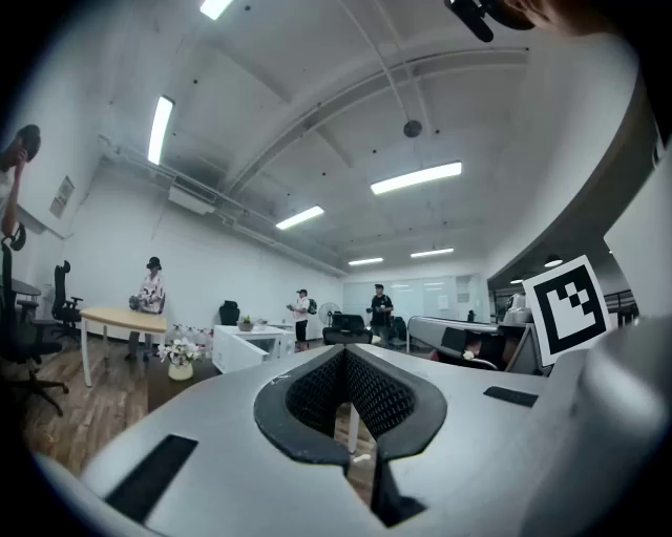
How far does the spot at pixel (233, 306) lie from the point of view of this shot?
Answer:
The depth is 127.5 inches.
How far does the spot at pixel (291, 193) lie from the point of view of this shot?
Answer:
The depth is 134.6 inches.
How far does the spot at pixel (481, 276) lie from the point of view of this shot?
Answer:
The depth is 168.5 inches.
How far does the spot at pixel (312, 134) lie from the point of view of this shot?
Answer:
The depth is 80.3 inches.
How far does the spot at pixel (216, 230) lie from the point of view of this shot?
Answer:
The depth is 125.9 inches.
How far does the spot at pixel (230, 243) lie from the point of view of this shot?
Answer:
The depth is 137.1 inches.
